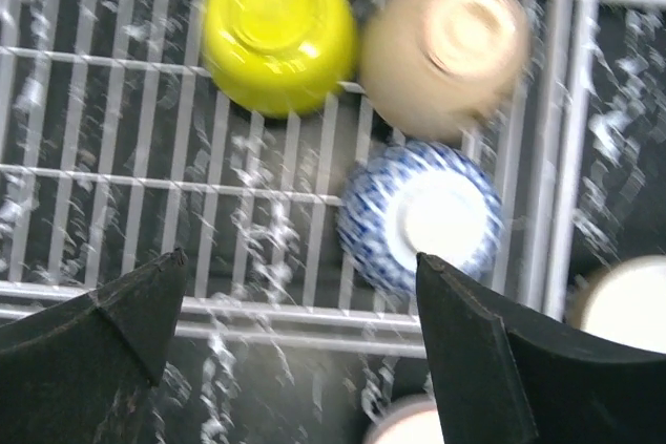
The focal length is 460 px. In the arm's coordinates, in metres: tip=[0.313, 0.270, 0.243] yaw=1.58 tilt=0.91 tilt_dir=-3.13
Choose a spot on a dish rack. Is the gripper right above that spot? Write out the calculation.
Dish rack: at (99, 159)
Going straight down, the gripper lands at: (307, 241)
Error right in the image ≈ -0.169 m
Error up in the image ≈ 0.069 m
Image right, in the arm's axes = (cos(yaw), sin(yaw)) = (cos(1.58), sin(1.58)) = (-0.009, 1.000)
Image up, in the arm's axes = (-sin(yaw), cos(yaw)) = (-1.000, -0.009)
Move = error right × image right + error up × image up = -0.169 × (-0.009, 1.000) + 0.069 × (-1.000, -0.009) = (-0.067, -0.170) m
Goal = tip + move = (0.313, 0.270) + (-0.067, -0.170) = (0.246, 0.100) m
Length of the move = √((-0.067)² + (-0.170)²) = 0.183 m
Lined up (within 0.02 m)? 0.183 ≥ 0.02, so no
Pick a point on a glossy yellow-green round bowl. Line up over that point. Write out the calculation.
Glossy yellow-green round bowl: at (278, 19)
Going straight down, the gripper lands at: (307, 241)
Error right in the image ≈ -0.016 m
Error up in the image ≈ 0.141 m
Image right, in the arm's axes = (cos(yaw), sin(yaw)) = (cos(1.58), sin(1.58)) = (-0.009, 1.000)
Image up, in the arm's axes = (-sin(yaw), cos(yaw)) = (-1.000, -0.009)
Move = error right × image right + error up × image up = -0.016 × (-0.009, 1.000) + 0.141 × (-1.000, -0.009) = (-0.141, -0.017) m
Goal = tip + move = (0.313, 0.270) + (-0.141, -0.017) = (0.172, 0.253) m
Length of the move = √((-0.141)² + (-0.017)²) = 0.142 m
Lined up before moving (within 0.02 m)? 0.142 ≥ 0.02, so no
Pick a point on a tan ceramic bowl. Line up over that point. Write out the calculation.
Tan ceramic bowl: at (449, 35)
Going straight down, the gripper lands at: (307, 241)
Error right in the image ≈ 0.087 m
Error up in the image ≈ 0.126 m
Image right, in the arm's axes = (cos(yaw), sin(yaw)) = (cos(1.58), sin(1.58)) = (-0.009, 1.000)
Image up, in the arm's axes = (-sin(yaw), cos(yaw)) = (-1.000, -0.009)
Move = error right × image right + error up × image up = 0.087 × (-0.009, 1.000) + 0.126 × (-1.000, -0.009) = (-0.127, 0.086) m
Goal = tip + move = (0.313, 0.270) + (-0.127, 0.086) = (0.186, 0.356) m
Length of the move = √((-0.127)² + 0.086²) = 0.153 m
Lined up before moving (within 0.02 m)? 0.153 ≥ 0.02, so no
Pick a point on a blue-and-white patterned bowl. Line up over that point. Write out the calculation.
Blue-and-white patterned bowl: at (420, 201)
Going straight down, the gripper lands at: (307, 241)
Error right in the image ≈ 0.071 m
Error up in the image ≈ 0.027 m
Image right, in the arm's axes = (cos(yaw), sin(yaw)) = (cos(1.58), sin(1.58)) = (-0.009, 1.000)
Image up, in the arm's axes = (-sin(yaw), cos(yaw)) = (-1.000, -0.009)
Move = error right × image right + error up × image up = 0.071 × (-0.009, 1.000) + 0.027 × (-1.000, -0.009) = (-0.028, 0.071) m
Goal = tip + move = (0.313, 0.270) + (-0.028, 0.071) = (0.285, 0.341) m
Length of the move = √((-0.028)² + 0.071²) = 0.076 m
Lined up before moving (within 0.02 m)? 0.076 ≥ 0.02, so no
